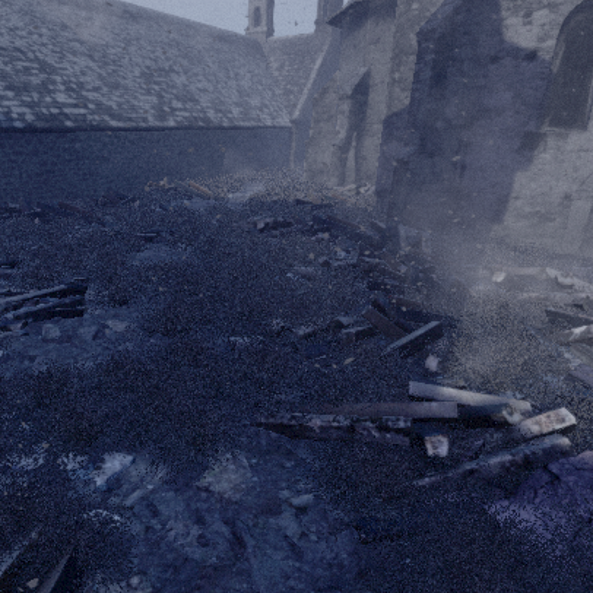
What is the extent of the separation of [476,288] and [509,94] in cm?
572

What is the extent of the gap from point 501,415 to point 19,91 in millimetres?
17613

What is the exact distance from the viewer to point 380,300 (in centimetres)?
719

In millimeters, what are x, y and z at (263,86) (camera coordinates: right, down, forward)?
(-2416, -13940, 31833)

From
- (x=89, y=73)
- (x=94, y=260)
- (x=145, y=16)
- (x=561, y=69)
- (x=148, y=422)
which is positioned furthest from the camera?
(x=145, y=16)

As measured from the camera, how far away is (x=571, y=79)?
1189 cm

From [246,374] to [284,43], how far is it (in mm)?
36559

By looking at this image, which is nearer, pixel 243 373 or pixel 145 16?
pixel 243 373

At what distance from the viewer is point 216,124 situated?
937 inches

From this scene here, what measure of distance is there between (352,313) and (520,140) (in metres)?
7.87

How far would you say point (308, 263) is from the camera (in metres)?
10.1

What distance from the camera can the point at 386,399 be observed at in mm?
5098

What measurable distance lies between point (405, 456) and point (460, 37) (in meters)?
11.0

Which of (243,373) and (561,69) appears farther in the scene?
(561,69)

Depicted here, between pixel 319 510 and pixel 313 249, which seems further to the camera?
pixel 313 249

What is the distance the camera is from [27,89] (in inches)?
609

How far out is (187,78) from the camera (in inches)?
976

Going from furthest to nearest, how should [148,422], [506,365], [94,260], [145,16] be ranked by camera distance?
1. [145,16]
2. [94,260]
3. [506,365]
4. [148,422]

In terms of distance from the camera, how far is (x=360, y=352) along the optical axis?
575 cm

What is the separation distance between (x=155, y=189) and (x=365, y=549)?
60.4 ft

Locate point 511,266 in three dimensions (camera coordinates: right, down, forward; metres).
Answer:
(4.07, -0.55, 9.75)

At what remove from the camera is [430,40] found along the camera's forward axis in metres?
11.6

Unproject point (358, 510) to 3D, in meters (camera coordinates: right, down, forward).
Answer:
(0.47, 1.69, 3.72)
